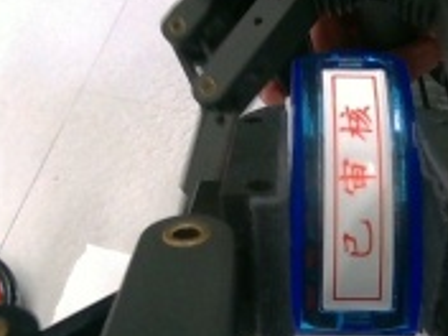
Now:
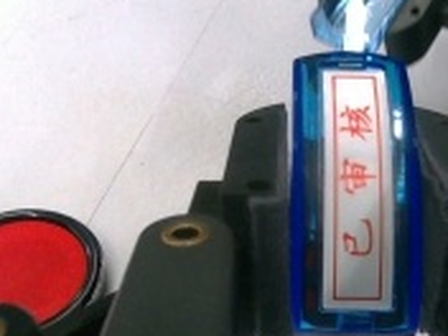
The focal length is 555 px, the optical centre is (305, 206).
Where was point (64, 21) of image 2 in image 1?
out of view
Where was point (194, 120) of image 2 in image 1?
[110, 125]
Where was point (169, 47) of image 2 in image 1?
[77, 44]
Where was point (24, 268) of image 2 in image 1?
out of view
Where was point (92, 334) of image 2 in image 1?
on the gripper
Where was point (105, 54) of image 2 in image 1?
[6, 57]
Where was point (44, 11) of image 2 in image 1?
out of view
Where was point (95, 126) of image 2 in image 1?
out of view
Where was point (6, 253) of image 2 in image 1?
out of view
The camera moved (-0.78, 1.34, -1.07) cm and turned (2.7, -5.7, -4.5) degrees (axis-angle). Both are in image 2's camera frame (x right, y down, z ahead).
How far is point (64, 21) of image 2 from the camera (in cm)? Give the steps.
Match in image 1: out of view, so can't triangulate
Estimated depth ≈ 36.9 cm
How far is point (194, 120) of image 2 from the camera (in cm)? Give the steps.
Match in image 1: (110, 125)
Lens distortion: small
Without the rotation = (110, 125) rotated by (-2.7, 5.7, 4.5) degrees = (177, 141)
Shift in y = 141 − 120 = 21 px
Pixels from centre = 141 − 206 = -65 px
Depth = (focal length × move down − pixels from centre × move ahead) / shift = (555 × 1.34 − (-65) × (-1.07)) / 21 = (743.7 − 69.55) / 21 = 674.15 / 21 = 32.1 cm
